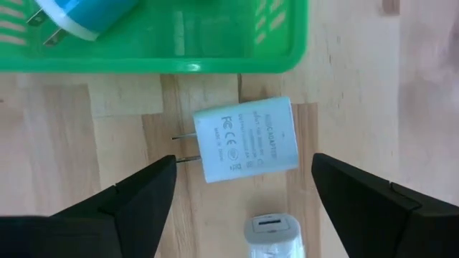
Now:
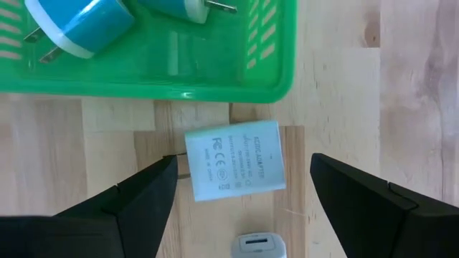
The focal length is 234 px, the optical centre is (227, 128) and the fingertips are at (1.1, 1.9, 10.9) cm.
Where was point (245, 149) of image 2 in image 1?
[256, 127]
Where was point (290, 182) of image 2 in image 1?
[303, 162]
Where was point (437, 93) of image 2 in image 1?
out of view
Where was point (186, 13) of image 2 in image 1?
out of view
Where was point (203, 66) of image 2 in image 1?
[210, 43]
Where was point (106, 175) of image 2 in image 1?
[118, 161]
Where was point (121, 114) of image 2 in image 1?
[129, 98]
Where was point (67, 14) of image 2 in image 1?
out of view
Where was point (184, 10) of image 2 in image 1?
out of view
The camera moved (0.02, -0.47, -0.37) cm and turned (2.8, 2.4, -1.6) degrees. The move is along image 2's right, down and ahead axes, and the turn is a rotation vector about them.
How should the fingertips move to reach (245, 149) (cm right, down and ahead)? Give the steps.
Match in image 1: (256, 127)
Lens distortion: small
Corrected for the turn = (256, 127) rotated by (-2.8, -2.4, 1.6) degrees = (246, 139)
Parallax in y = 139 − 149 = -10 px
Pixels from centre = 139 − 128 = 11 px
Depth = (focal length × move down − pixels from centre × move ahead) ÷ parallax = (234 × (-0.47) − 11 × (-0.37)) ÷ (-10) = (-109.98 − (-4.07)) ÷ (-10) = -105.91 ÷ (-10) = 10.6 cm
Right of the camera = (x − centre x) × depth ÷ focal length = (245 − 227) × 10.6 ÷ 234 = 0.8 cm
Down from the camera = (y − centre y) × depth ÷ focal length = (149 − 128) × 10.6 ÷ 234 = 1.0 cm
From the fingertips = (right, down, depth) − fingertips = (0.8, 1.0, 10.6) − (1.1, 1.9, 10.9) = (-0.3, -0.9, -0.3) cm
If I closed now, would that point be between the fingertips? yes
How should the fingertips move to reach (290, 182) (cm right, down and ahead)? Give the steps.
Match in image 1: (303, 162)
Lens distortion: small
Corrected for the turn = (303, 162) rotated by (-2.8, -2.4, 1.6) degrees = (292, 175)
Parallax in y = 175 − 182 = -7 px, too small to triangulate
Depth by eye ≈ 13.8 cm
Right of the camera = (x − centre x) × depth ÷ focal length = (290 − 227) × 13.8 ÷ 234 = 3.7 cm
Down from the camera = (y − centre y) × depth ÷ focal length = (182 − 128) × 13.8 ÷ 234 = 3.2 cm
From the fingertips = (right, down, depth) − fingertips = (3.7, 3.2, 13.8) − (1.1, 1.9, 10.9) = (2.6, 1.3, 2.9) cm
If I closed now, would that point be between the fingertips? no
